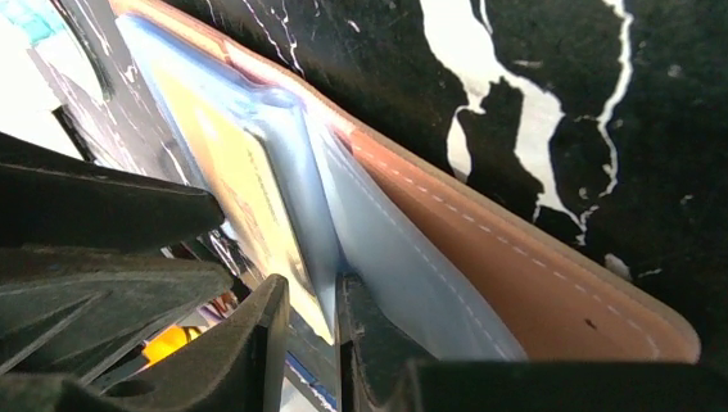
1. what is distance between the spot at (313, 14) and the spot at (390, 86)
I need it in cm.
Just about 1.9 centimeters.
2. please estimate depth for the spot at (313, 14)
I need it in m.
0.092 meters or so.
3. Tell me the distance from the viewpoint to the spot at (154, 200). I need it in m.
It's about 0.179 meters away.
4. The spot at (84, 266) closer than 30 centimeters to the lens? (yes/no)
yes
